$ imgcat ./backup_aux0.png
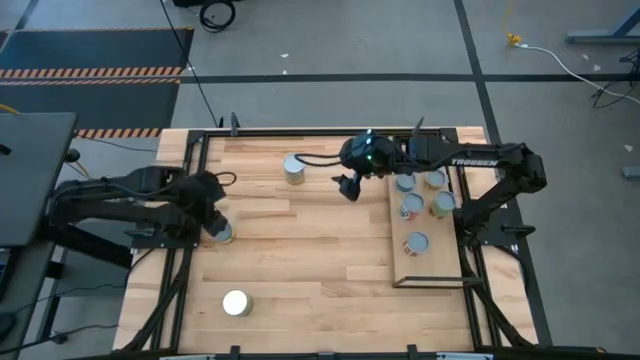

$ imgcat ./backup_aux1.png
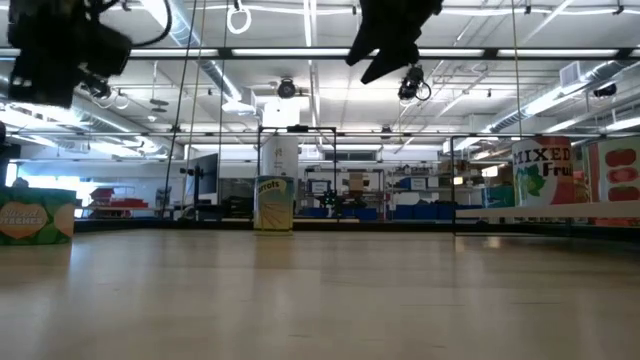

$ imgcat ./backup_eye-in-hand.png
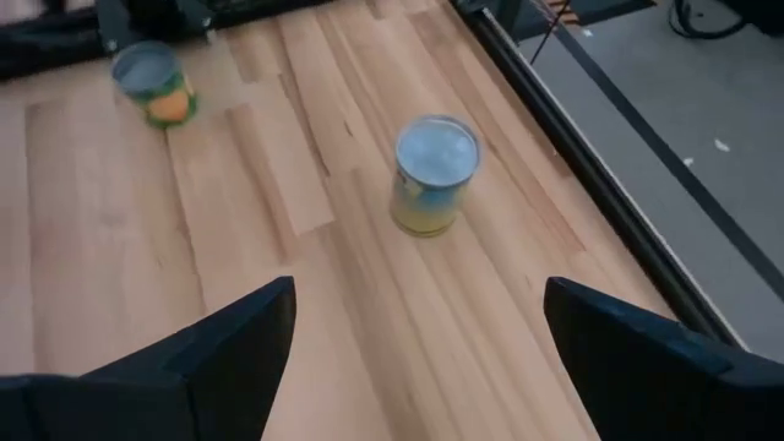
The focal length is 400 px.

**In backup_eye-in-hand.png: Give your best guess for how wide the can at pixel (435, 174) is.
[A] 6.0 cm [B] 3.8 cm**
A

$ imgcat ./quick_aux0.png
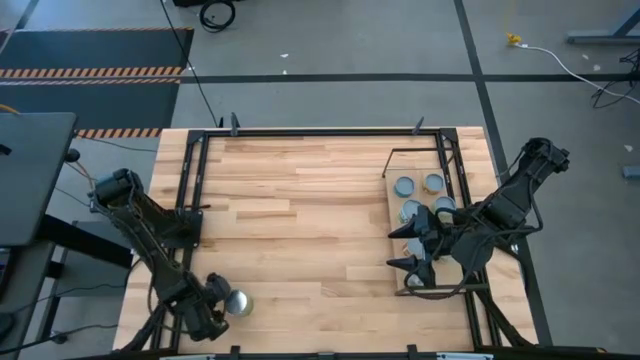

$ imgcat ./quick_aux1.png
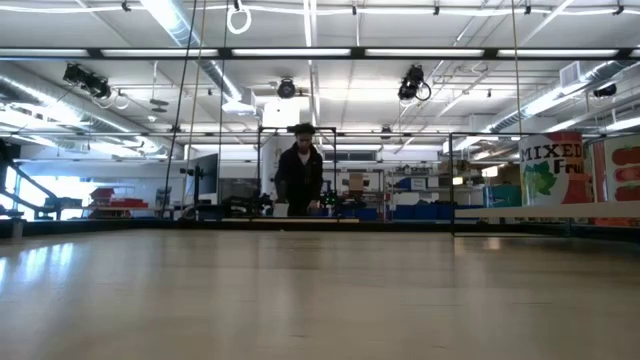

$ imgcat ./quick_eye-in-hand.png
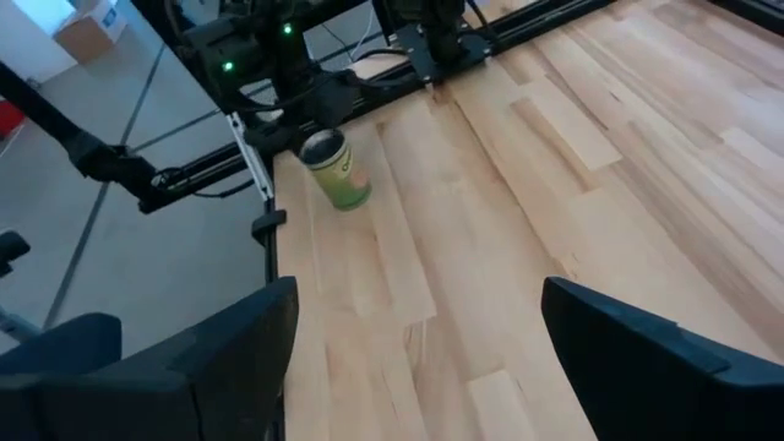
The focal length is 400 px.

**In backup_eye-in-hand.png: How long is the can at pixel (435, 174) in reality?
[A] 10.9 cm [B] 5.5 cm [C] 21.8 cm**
A

